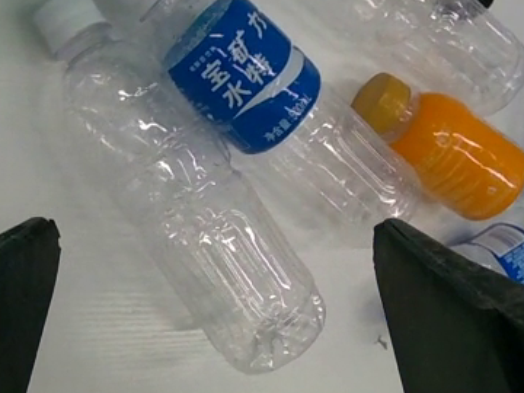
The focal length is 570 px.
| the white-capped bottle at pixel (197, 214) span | 21.0 cm |
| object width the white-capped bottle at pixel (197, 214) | 6.3 cm |
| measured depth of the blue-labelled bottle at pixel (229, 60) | 27.5 cm |
